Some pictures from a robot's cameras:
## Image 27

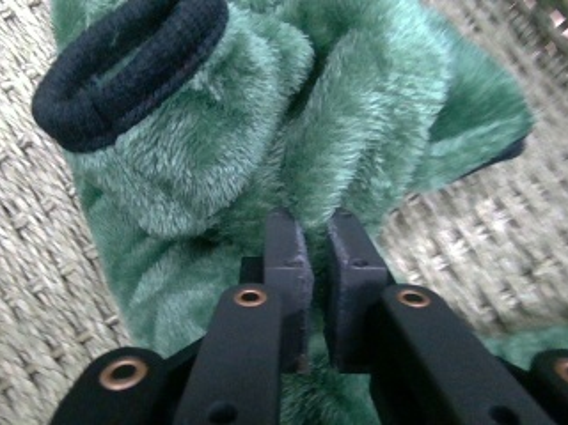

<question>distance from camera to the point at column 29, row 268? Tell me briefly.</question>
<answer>Somewhere near 14.1 cm.</answer>
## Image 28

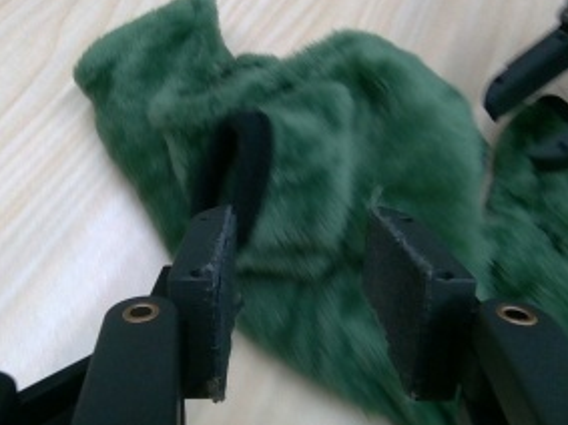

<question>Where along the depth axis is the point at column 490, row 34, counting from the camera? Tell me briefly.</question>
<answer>Depth: 27.5 cm.</answer>
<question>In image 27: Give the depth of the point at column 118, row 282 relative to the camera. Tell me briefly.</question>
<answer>About 12.4 cm from the camera.</answer>
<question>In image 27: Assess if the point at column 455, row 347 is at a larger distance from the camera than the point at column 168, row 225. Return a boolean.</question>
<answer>false</answer>
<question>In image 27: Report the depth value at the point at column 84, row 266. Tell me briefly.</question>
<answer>Around 14.2 cm.</answer>
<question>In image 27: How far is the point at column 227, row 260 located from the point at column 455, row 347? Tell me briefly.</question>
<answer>About 7.3 cm apart.</answer>
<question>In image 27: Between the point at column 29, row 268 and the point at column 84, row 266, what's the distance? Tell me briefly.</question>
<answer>Roughly 2.1 cm in a straight line.</answer>
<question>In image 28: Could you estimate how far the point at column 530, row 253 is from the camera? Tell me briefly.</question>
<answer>Maybe 18.9 cm.</answer>
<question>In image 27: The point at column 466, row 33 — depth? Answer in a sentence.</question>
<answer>It's about 16.1 cm away.</answer>
